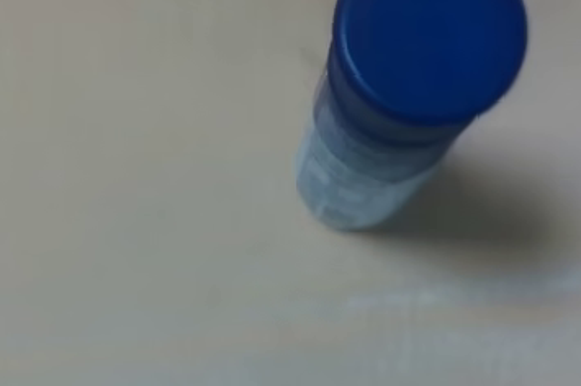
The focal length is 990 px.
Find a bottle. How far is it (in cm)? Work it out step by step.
Position in the image: (429, 17)
Endpoints: (334, 24), (459, 135)
Span in pixels = √((459 - 334)² + (135 - 24)²) = 167 px
Actual span ≈ 4.4 cm
Distance = focal length · actual span / span in pixels = 990 · 4.4 / 167 = 26.1 cm
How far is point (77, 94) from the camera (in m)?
0.426
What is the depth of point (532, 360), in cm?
42.1
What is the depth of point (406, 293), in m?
0.422
